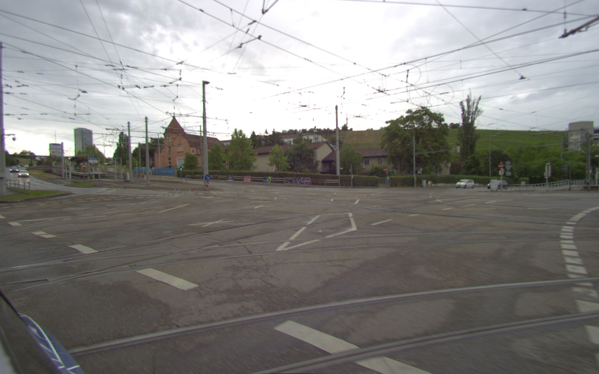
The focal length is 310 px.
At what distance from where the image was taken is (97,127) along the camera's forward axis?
148 feet

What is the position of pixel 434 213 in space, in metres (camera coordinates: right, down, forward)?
(3.87, 0.76, 8.64)

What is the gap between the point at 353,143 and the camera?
52806 millimetres

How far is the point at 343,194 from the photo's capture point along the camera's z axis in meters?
14.9

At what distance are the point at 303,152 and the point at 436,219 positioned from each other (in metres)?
62.6

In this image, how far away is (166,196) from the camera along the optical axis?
11455 mm

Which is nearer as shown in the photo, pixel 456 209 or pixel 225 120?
pixel 456 209

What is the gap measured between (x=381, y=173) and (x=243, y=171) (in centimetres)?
2585

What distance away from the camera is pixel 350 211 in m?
8.60

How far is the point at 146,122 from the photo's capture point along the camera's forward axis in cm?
4262

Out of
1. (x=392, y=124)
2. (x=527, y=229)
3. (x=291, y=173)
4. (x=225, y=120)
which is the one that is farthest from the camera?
(x=392, y=124)

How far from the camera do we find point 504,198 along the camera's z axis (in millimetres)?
15262

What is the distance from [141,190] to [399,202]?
443 inches

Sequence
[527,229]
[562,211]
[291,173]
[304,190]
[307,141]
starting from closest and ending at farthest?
[527,229] < [562,211] < [304,190] < [291,173] < [307,141]

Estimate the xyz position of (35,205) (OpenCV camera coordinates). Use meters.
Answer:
(-6.55, 0.48, 7.87)

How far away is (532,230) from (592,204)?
1044cm

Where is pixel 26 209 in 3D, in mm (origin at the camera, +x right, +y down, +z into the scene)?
(-6228, 538, 7228)

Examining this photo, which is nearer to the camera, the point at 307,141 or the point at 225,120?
the point at 225,120

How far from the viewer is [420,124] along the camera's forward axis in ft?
200

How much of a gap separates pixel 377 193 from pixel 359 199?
4294mm

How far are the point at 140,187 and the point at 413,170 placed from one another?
50.5m

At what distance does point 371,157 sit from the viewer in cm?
7076

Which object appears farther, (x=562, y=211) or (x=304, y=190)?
(x=304, y=190)
